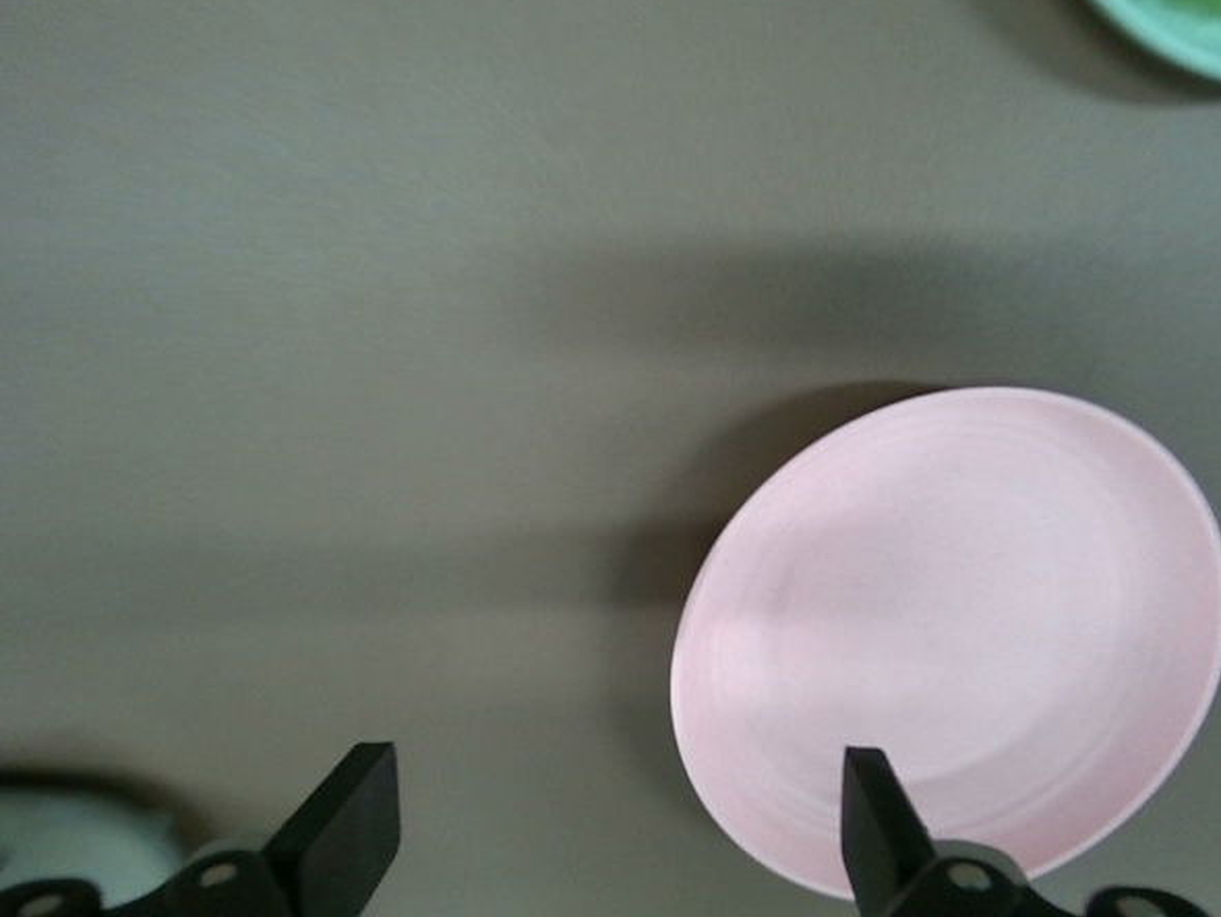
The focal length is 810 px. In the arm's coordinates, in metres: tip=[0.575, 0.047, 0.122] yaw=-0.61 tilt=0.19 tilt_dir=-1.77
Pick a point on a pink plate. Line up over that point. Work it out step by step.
Pink plate: pixel (977, 588)
Going straight down, the gripper lands at: (613, 589)
Error right in the image: about 0.129 m
Error up in the image: about -0.004 m
Image right, in the arm's axes = (cos(yaw), sin(yaw)) = (cos(-0.61), sin(-0.61)) = (0.820, -0.573)
Image up, in the arm's axes = (-sin(yaw), cos(yaw)) = (0.573, 0.820)
Move = error right * image right + error up * image up = 0.129 * (0.820, -0.573) + (-0.004) * (0.573, 0.820) = (0.103, -0.077) m
New position = tip + move = (0.575, 0.047) + (0.103, -0.077) = (0.678, -0.030) m
Distance to move = sqrt(0.103^2 + (-0.077)^2) = 0.129 m
Lined up already (within 0.02 m)? 0.129 >= 0.02, so no
